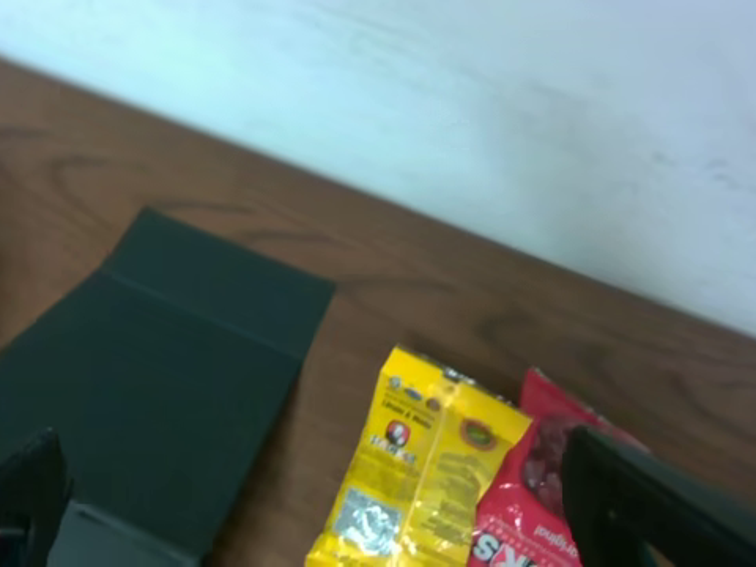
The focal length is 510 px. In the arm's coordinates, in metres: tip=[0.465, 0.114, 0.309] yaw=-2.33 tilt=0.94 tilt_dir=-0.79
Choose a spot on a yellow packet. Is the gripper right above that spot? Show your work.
Yellow packet: at (441, 432)
Where the gripper would land: (285, 539)
Gap right in the image ≈ 0.113 m
Gap up in the image ≈ 0.071 m
Image right, in the arm's axes = (cos(yaw), sin(yaw)) = (cos(-2.33), sin(-2.33)) = (-0.688, -0.725)
Image up, in the arm's axes = (-sin(yaw), cos(yaw)) = (0.725, -0.688)
Move = gap right * image right + gap up * image up = 0.113 * (-0.688, -0.725) + 0.071 * (0.725, -0.688) = (-0.026, -0.131) m
Goal = tip + move = (0.465, 0.114) + (-0.026, -0.131) = (0.439, -0.017) m
Length of the move = sqrt((-0.026)^2 + (-0.131)^2) = 0.134 m
Lined up (within 0.02 m)? 0.134 >= 0.02, so no
